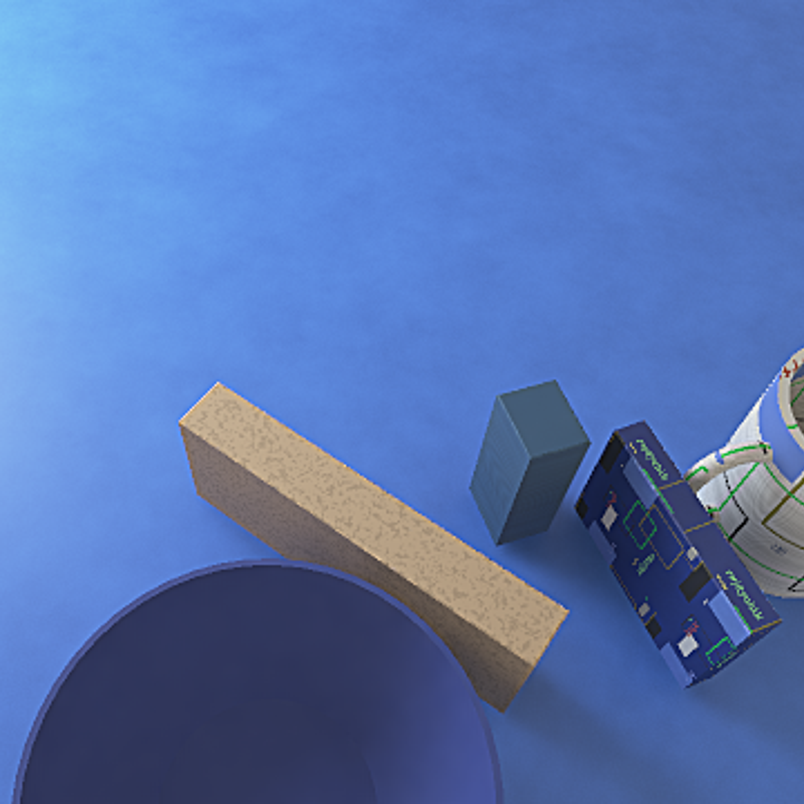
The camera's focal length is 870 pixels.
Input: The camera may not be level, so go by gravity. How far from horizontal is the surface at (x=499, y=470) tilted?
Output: ~90°
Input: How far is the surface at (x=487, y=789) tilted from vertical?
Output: ~16°
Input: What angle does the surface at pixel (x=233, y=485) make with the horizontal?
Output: ~90°
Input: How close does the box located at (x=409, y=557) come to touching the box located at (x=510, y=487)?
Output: ~4 centimetres
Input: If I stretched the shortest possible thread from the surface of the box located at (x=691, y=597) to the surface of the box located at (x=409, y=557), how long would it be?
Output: ~6 centimetres
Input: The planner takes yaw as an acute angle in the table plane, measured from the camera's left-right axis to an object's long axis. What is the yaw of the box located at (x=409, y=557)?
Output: ~34°
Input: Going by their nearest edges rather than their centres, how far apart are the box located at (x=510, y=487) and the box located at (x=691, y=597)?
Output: ~2 centimetres
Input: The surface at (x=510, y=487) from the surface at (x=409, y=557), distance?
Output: ~7 centimetres
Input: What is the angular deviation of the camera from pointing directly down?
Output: ~34°
